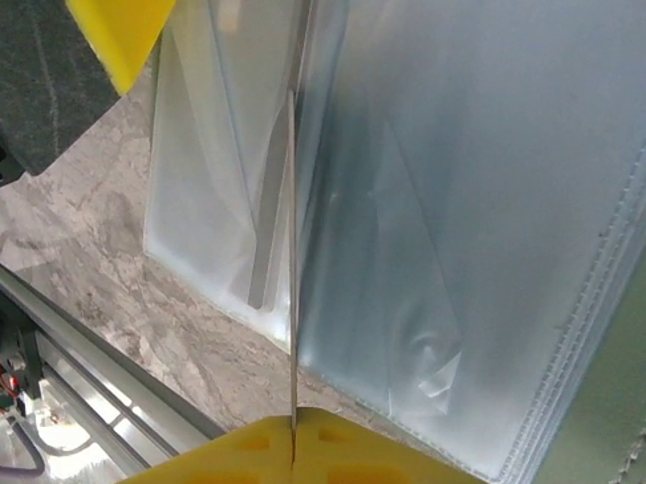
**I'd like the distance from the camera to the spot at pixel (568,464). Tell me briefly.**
Estimated at 11.0 cm.

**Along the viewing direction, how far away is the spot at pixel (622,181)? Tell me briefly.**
The spot at pixel (622,181) sits about 9.0 cm away.

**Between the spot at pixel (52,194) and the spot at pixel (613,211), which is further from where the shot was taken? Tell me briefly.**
The spot at pixel (52,194) is further.

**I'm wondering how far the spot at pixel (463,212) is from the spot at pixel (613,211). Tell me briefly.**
~2.8 cm

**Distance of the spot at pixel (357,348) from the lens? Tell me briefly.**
Estimated at 14.1 cm.

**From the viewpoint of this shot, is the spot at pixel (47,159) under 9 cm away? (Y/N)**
N

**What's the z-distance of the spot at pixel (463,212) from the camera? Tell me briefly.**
About 11.1 cm.

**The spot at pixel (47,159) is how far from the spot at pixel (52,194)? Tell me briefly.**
Roughly 14.5 cm in a straight line.

